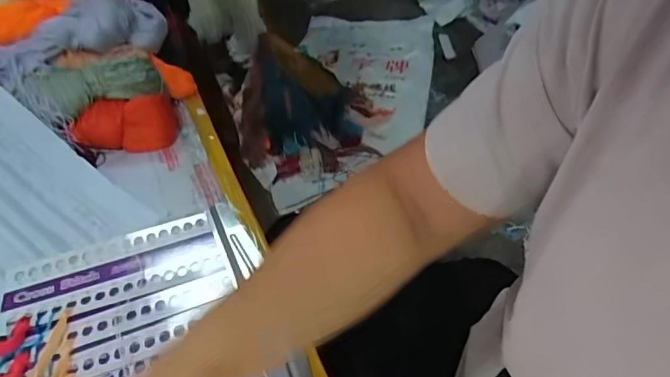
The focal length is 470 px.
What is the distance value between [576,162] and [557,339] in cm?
10.2

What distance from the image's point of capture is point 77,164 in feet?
1.91

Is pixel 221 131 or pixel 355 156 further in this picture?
pixel 355 156

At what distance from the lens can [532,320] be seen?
0.965 ft

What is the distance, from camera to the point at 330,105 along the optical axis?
57.94 inches

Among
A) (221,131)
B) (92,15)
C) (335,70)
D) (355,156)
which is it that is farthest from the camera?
(335,70)

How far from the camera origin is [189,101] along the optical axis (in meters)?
0.69

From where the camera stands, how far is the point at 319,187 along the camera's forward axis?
136.7cm

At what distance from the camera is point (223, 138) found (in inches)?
40.89

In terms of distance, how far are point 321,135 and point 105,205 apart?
0.87 m

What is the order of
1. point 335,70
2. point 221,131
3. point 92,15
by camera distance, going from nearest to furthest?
point 92,15, point 221,131, point 335,70

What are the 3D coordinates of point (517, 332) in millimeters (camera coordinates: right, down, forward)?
(121, 96, 316)

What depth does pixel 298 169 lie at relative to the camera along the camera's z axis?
1435 mm

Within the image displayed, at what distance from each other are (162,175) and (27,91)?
0.633 feet

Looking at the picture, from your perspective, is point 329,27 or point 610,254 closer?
point 610,254

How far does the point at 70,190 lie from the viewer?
56.7 centimetres

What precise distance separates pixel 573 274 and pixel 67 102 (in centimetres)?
59.5

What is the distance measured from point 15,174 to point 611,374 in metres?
0.63

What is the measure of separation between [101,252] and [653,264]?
19.44 inches

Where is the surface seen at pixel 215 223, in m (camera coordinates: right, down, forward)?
(-0.133, 0.038, 0.527)

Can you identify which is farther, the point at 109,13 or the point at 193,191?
the point at 109,13

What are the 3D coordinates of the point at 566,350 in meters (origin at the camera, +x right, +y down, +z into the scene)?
(0.130, 0.091, 0.267)

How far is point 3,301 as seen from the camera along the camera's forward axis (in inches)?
18.71
